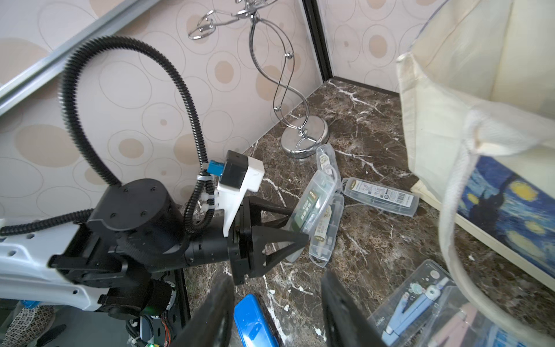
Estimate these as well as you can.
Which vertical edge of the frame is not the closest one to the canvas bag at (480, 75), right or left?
left

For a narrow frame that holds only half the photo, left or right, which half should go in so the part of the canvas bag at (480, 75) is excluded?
left

